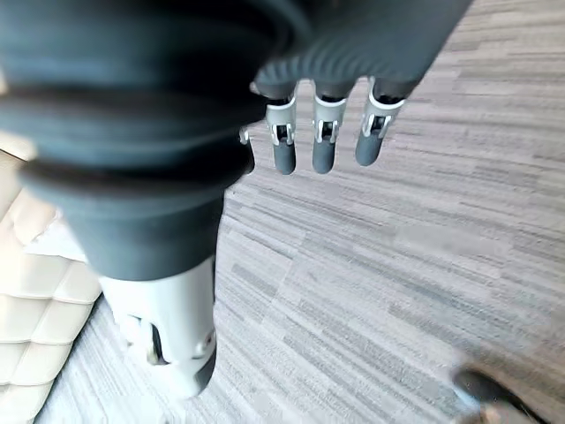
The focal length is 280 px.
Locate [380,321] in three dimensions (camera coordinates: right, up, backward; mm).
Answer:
(248, -216, -627)

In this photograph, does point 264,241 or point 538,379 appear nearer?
point 538,379

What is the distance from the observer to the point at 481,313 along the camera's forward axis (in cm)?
54.7

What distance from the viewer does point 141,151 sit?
0.165ft

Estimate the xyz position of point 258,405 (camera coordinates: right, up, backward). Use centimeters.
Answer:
(-3.2, -46.0, -71.6)

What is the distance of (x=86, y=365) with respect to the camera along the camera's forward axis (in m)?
1.163

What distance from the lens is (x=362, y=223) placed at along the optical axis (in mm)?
722

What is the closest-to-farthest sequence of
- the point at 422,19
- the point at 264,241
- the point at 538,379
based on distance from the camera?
the point at 422,19 < the point at 538,379 < the point at 264,241

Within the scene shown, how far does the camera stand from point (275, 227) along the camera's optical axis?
875 millimetres

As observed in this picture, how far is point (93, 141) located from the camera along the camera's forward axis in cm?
4.9

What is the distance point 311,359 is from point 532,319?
44.4cm

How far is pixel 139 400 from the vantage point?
940 millimetres

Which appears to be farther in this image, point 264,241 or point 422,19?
point 264,241

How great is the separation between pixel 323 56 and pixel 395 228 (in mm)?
665

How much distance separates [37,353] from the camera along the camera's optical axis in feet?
3.820

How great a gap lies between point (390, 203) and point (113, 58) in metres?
0.735

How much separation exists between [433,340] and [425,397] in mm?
109

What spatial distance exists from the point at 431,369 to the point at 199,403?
2.081 ft

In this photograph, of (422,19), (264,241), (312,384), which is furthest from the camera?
(264,241)

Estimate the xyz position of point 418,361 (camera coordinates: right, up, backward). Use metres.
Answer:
(0.301, -0.278, -0.571)

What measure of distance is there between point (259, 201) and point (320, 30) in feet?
2.911

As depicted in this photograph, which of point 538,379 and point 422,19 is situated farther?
point 538,379

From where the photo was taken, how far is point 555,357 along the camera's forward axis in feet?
1.550
